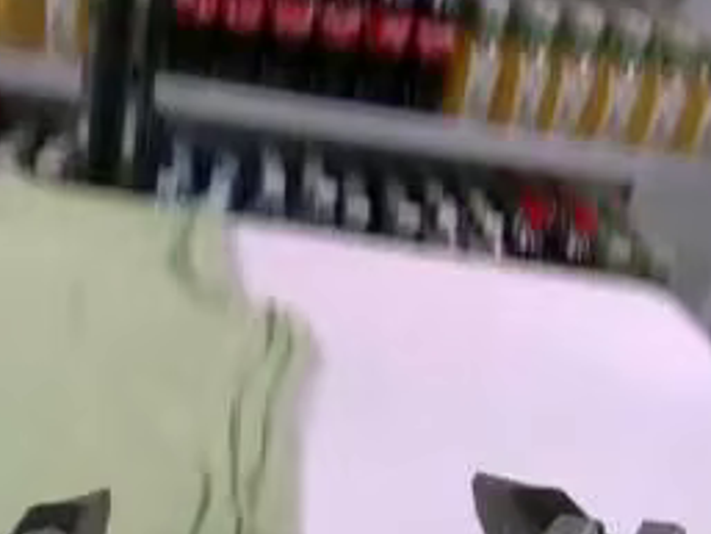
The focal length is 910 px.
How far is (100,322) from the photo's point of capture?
0.501 metres

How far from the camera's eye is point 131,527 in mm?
356

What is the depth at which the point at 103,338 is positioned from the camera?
0.483 metres

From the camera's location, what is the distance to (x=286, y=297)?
576mm

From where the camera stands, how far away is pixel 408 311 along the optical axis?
59.6 cm

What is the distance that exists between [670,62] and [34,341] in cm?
118.9

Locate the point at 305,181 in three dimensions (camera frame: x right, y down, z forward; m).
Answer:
(-0.084, -0.136, 1.460)

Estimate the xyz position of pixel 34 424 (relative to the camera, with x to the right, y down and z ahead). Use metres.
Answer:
(-0.148, 0.072, 0.403)

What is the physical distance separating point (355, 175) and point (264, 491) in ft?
3.973

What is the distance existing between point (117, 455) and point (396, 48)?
41.83 inches

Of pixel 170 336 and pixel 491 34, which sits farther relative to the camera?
pixel 491 34

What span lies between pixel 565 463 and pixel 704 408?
13.4 cm

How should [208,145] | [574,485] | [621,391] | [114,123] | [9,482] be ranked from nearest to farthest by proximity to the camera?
[9,482], [574,485], [621,391], [114,123], [208,145]

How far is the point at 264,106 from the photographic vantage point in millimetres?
1328

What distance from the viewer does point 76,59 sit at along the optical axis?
4.277 ft

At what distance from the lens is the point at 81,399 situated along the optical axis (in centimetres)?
42.9

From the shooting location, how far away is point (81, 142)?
49.61 inches

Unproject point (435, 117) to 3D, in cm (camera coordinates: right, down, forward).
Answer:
(11.6, -22.4, 139.3)

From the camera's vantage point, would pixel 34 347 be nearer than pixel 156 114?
Yes

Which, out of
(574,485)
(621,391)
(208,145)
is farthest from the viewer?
(208,145)

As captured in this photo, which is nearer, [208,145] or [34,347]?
[34,347]

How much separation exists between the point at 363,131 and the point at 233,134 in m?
0.318

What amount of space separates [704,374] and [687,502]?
157 millimetres
